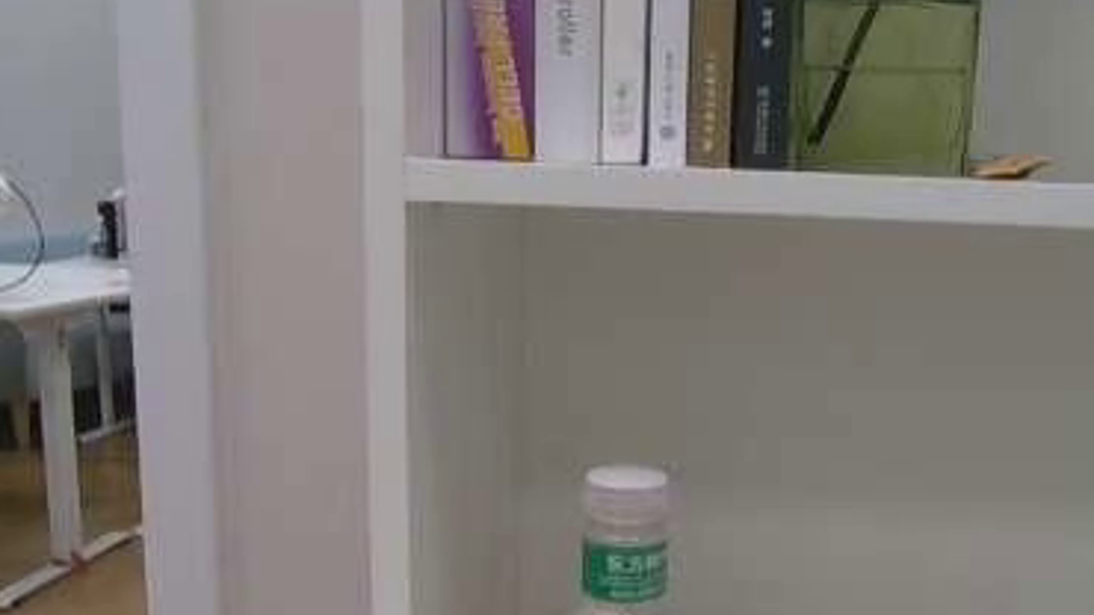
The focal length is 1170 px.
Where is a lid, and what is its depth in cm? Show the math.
Position in the image: (622, 492)
Edges: (583, 493), (669, 493)
Apparent size = 669 - 583 = 86 px
Actual size ≈ 4.0 cm
Distance = focal length × actual size / apparent size = 1170 × 4.0 / 86 = 54.4 cm
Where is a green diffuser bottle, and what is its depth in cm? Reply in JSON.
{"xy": [885, 51], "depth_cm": 58.0}
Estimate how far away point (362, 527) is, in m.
0.80
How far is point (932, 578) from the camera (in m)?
0.76
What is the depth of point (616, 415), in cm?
75.6
